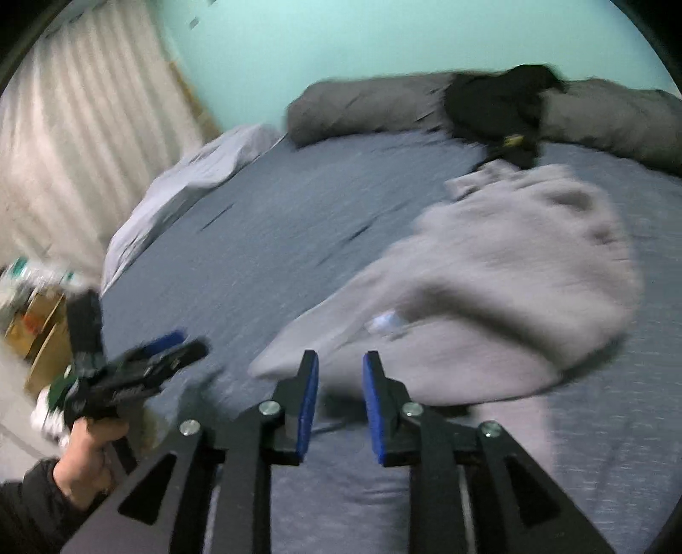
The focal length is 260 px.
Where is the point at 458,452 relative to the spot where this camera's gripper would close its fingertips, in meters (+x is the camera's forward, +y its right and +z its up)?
(-0.069, 0.034, -0.011)

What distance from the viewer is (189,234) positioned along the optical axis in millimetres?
723

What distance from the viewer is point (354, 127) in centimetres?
78.0

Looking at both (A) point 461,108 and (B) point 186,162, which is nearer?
(A) point 461,108

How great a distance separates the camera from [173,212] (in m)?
0.85

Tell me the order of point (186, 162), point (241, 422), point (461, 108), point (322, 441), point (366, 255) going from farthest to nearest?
1. point (186, 162)
2. point (461, 108)
3. point (366, 255)
4. point (322, 441)
5. point (241, 422)

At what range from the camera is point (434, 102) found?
59.1cm

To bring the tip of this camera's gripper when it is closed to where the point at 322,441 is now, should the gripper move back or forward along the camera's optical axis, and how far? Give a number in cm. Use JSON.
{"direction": "forward", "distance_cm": 9.8}

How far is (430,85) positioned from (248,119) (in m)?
1.22

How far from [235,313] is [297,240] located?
0.18 m

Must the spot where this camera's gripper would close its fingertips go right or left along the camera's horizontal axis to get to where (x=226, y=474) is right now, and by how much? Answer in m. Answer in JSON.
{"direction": "left", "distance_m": 0.030}

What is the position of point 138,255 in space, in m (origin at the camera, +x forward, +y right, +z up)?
(0.788, -0.796, 0.144)

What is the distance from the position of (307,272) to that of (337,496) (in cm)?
31.1

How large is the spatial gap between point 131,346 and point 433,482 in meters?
0.64

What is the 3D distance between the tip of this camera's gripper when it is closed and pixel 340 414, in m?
0.14

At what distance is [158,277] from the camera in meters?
0.60

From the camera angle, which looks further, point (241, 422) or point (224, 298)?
point (224, 298)

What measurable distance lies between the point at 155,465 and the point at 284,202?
64.4 cm

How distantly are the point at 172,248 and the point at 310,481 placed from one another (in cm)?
78.6

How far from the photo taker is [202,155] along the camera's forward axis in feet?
3.89

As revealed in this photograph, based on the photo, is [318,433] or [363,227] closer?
[318,433]

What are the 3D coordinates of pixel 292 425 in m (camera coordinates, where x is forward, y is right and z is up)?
(0.073, -0.015, -0.042)

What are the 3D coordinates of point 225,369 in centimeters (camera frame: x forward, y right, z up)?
(33.0, -16.2, -10.9)

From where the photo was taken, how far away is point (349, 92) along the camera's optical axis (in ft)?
2.41

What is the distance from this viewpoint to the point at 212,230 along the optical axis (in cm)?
66.7

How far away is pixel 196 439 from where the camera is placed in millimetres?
64

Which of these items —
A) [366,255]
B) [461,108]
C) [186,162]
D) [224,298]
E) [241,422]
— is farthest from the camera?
[186,162]
